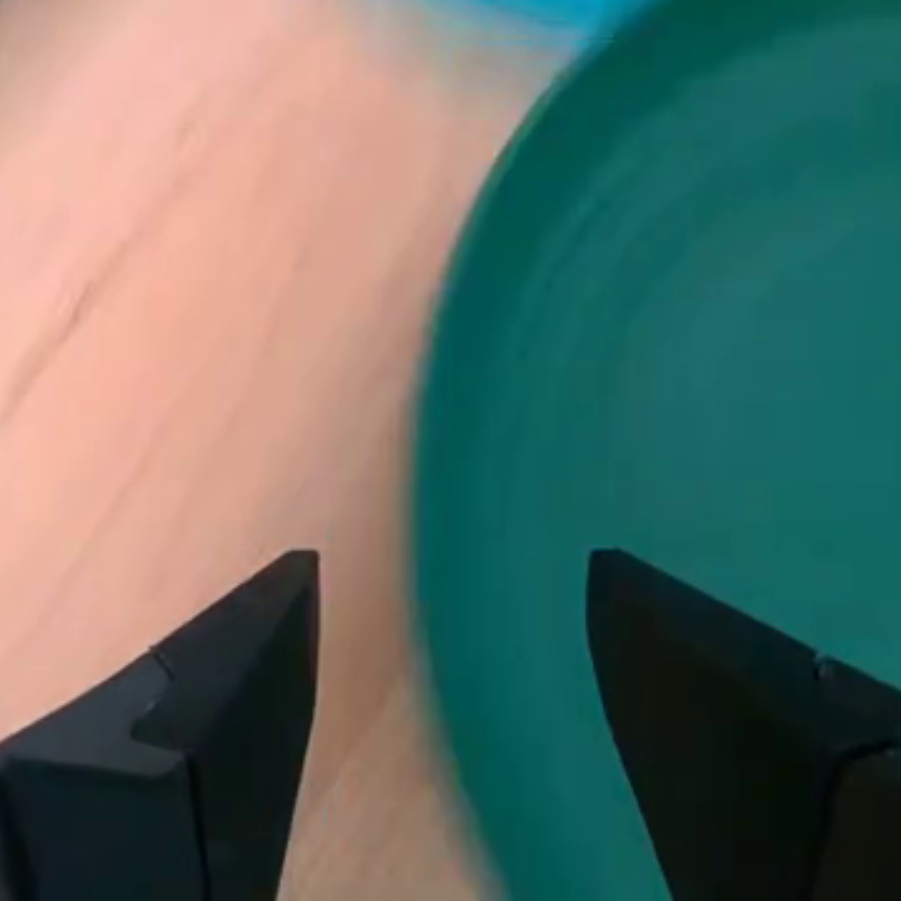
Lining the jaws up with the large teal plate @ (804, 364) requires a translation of 3.0 inches to the right and 0.7 inches up.
